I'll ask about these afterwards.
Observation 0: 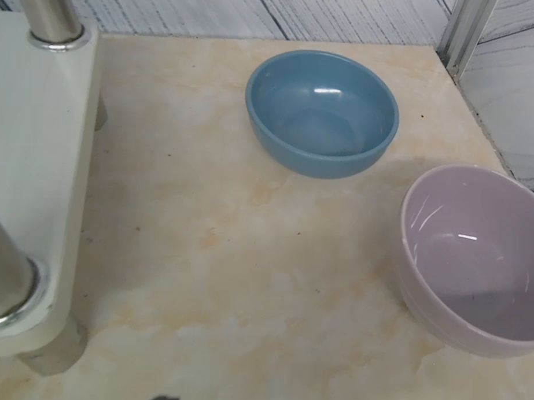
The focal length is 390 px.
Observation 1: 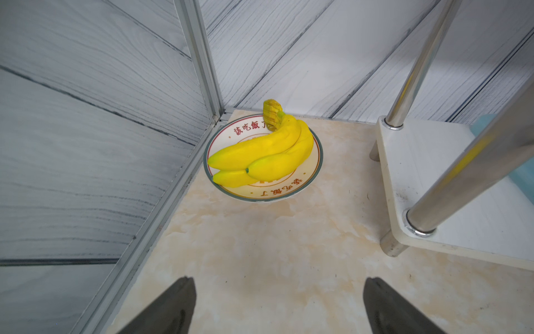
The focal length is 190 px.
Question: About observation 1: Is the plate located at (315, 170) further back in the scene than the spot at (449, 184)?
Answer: yes

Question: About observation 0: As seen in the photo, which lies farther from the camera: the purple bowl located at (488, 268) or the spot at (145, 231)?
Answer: spot at (145, 231)

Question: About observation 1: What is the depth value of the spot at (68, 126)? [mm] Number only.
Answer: 206

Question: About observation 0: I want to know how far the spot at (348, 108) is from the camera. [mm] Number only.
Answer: 317

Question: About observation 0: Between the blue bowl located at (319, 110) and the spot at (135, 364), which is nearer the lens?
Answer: spot at (135, 364)

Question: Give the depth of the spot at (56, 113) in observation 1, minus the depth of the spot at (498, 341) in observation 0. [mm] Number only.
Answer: 30

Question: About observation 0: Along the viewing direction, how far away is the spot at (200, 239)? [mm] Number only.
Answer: 270

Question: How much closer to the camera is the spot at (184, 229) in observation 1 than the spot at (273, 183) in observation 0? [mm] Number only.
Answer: 42

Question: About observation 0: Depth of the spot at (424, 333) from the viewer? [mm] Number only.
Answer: 234

